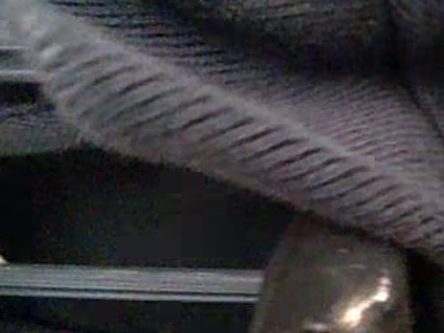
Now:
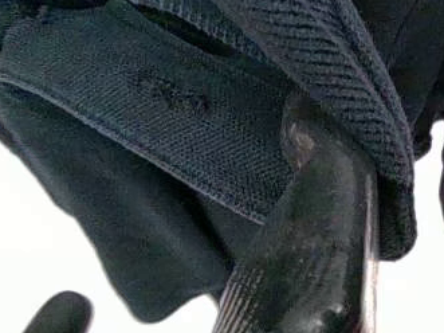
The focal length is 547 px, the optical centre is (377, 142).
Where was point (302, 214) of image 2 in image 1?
on the gripper
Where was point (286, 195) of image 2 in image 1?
on the gripper
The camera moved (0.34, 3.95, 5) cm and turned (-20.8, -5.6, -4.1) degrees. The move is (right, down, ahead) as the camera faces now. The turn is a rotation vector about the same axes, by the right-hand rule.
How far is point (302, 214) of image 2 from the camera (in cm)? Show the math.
Same point in image 1: it moves with the camera, so can't triangulate
Depth by eye ≈ 6.5 cm
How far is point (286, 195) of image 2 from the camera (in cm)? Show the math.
Same point in image 1: it moves with the camera, so can't triangulate
Depth by eye ≈ 7.1 cm
